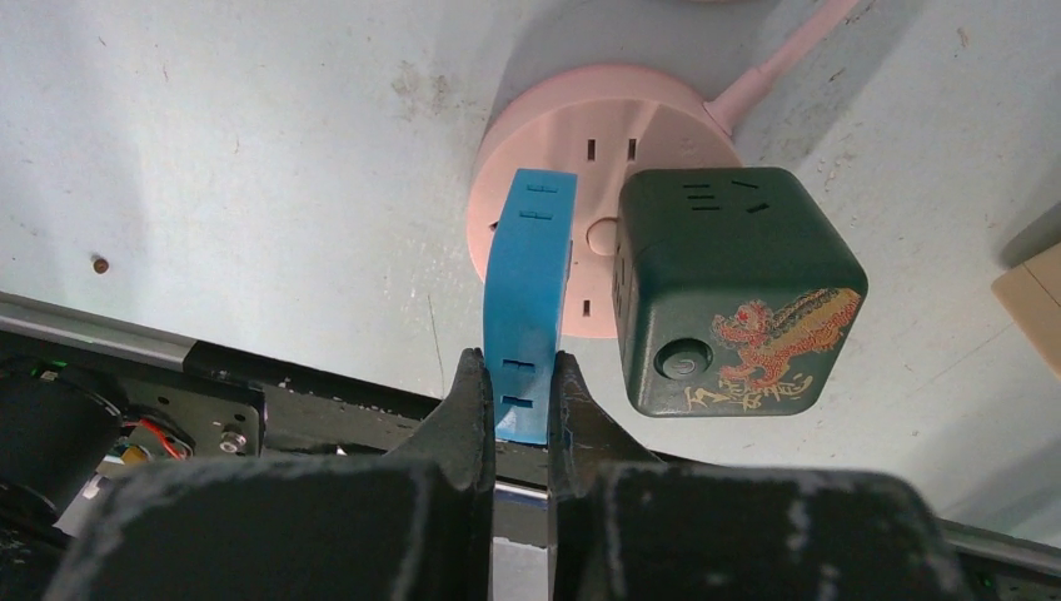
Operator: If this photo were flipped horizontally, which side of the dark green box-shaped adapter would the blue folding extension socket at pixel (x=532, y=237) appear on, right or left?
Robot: Right.
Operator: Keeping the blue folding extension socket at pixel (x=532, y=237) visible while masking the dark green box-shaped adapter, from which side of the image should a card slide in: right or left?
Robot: Right.
